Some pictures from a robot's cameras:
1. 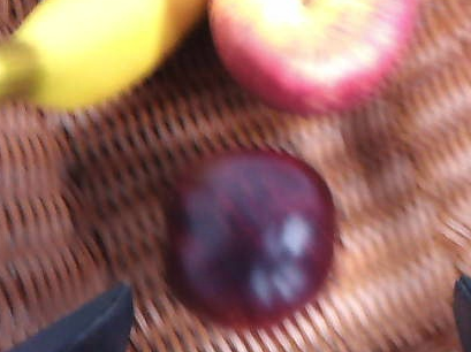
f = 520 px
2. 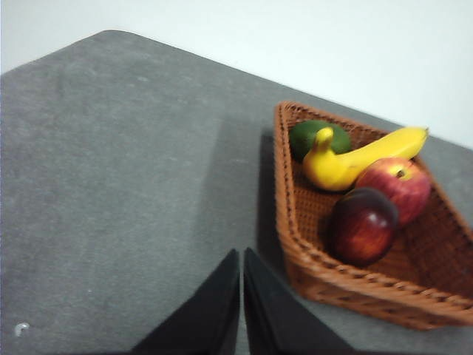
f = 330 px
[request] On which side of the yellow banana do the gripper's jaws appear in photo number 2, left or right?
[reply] Left.
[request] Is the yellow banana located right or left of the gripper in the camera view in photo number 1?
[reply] Left.
